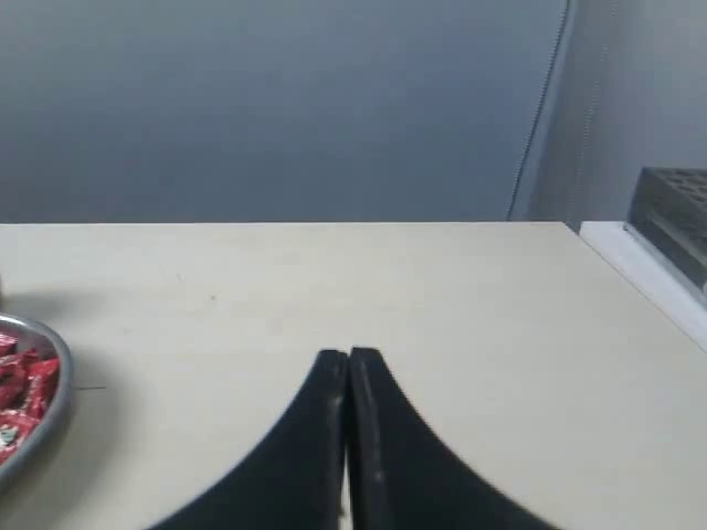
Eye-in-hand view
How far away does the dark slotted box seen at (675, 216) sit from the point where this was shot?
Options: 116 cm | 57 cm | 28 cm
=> 57 cm
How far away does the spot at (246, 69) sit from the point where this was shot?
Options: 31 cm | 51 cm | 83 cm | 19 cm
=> 83 cm
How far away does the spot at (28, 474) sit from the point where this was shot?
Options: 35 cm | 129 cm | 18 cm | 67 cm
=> 35 cm
